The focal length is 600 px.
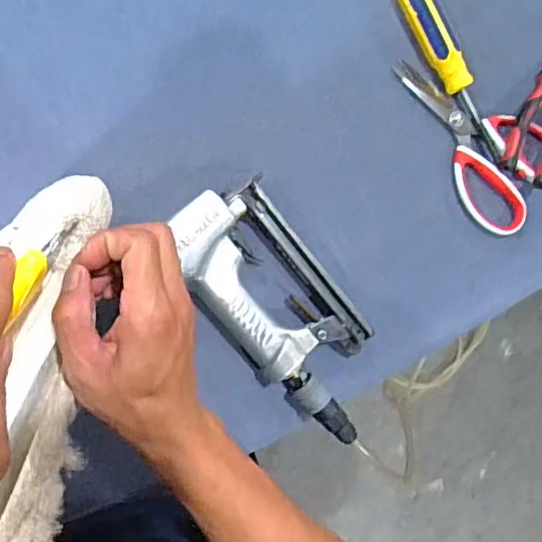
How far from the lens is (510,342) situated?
4.552ft

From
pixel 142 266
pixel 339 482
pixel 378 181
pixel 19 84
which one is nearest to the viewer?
pixel 142 266

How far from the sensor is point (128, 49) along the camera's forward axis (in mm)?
535

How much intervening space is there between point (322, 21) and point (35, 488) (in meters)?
0.449

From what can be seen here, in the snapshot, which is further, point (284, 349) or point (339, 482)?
point (339, 482)

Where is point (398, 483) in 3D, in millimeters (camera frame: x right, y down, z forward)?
(274, 459, 1296)

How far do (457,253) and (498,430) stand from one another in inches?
37.79

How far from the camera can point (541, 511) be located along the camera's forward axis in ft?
4.626

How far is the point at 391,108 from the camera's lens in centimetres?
56.4

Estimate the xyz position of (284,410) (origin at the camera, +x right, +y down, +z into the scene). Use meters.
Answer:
(0.012, 0.128, 0.547)

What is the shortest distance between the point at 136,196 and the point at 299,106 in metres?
0.168

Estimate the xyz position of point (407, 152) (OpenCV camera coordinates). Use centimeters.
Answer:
(12.8, -11.1, 57.3)

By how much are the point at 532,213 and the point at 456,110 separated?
124mm

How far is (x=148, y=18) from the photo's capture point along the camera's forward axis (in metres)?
0.538

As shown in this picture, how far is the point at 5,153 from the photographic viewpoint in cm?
50.4

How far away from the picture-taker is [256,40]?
545 mm

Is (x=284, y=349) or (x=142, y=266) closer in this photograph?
(x=142, y=266)

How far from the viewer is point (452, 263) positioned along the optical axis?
0.591 m

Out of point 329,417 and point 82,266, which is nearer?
point 82,266

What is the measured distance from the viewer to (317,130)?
55.5 cm

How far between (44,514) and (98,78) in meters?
0.369

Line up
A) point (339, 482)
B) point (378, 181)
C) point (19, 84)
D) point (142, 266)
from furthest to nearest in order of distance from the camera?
1. point (339, 482)
2. point (378, 181)
3. point (19, 84)
4. point (142, 266)

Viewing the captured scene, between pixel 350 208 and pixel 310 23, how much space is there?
171 millimetres
